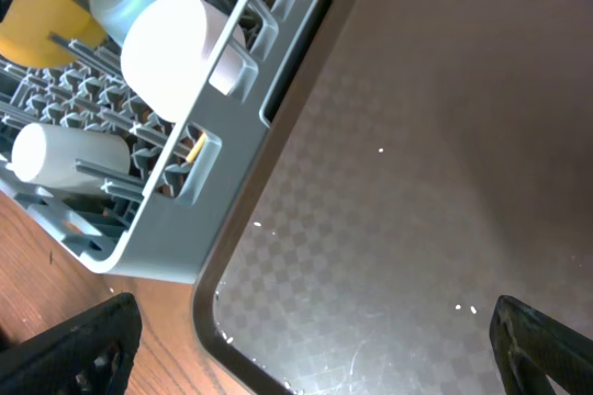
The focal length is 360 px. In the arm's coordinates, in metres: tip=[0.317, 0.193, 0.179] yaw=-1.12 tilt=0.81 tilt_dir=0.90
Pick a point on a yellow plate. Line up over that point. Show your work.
Yellow plate: pixel (36, 17)
Spot straight below the gripper: (417, 311)
Error right in the picture ≈ -0.341 m
Error up in the picture ≈ 0.285 m
Picture right, in the arm's axes = (cos(yaw), sin(yaw)) = (cos(-1.12), sin(-1.12)) = (0.436, -0.900)
Picture up, in the arm's axes = (-sin(yaw), cos(yaw)) = (0.900, 0.436)
Move = error right × picture right + error up × picture up = -0.341 × (0.436, -0.900) + 0.285 × (0.900, 0.436) = (0.108, 0.431) m
New position = tip + move = (0.317, 0.193) + (0.108, 0.431) = (0.425, 0.624) m
Length of the move = √(0.108² + 0.431²) = 0.444 m
Lined up already (within 0.02 m)? 0.444 ≥ 0.02, so no
